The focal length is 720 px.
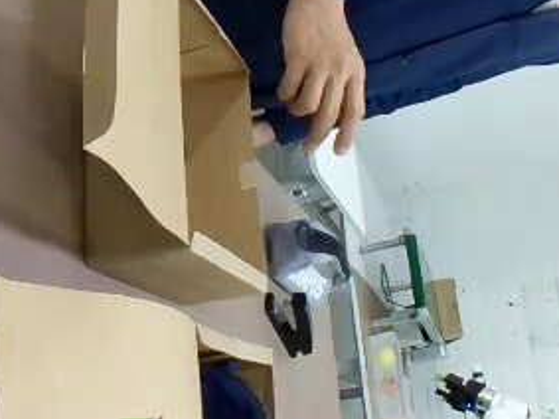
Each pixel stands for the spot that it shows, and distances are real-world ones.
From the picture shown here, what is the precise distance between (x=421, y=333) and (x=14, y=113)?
2.449m

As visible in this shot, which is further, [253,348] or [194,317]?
[194,317]

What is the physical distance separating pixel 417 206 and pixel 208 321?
370.5 centimetres

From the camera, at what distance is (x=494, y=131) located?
383.6 centimetres

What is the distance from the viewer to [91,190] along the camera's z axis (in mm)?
528

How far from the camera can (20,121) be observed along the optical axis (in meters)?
0.466

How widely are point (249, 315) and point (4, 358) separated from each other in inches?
22.11

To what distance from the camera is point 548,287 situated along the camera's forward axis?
12.633 feet

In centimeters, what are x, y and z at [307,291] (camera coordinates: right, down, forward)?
(4.0, 12.1, 105.3)

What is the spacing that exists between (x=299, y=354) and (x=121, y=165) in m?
0.725

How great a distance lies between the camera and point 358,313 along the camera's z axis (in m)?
2.156

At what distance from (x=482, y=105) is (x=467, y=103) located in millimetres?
88

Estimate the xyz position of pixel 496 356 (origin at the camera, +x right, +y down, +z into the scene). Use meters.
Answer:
(1.214, 0.824, 3.827)

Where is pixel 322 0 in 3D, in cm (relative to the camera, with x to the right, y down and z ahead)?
(3.9, -19.6, 65.4)

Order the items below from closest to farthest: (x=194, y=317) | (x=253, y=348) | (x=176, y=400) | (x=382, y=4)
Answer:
1. (x=176, y=400)
2. (x=253, y=348)
3. (x=194, y=317)
4. (x=382, y=4)

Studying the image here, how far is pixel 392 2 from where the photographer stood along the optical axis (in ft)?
2.663

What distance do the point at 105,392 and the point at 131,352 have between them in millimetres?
37

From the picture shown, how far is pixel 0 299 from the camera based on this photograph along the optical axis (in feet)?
1.008

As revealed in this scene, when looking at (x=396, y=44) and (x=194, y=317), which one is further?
(x=396, y=44)

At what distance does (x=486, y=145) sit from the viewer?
3.952 m

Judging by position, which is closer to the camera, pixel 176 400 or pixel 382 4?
pixel 176 400

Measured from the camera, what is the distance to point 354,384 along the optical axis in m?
2.062

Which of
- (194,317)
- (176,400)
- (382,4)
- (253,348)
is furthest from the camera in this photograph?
(382,4)
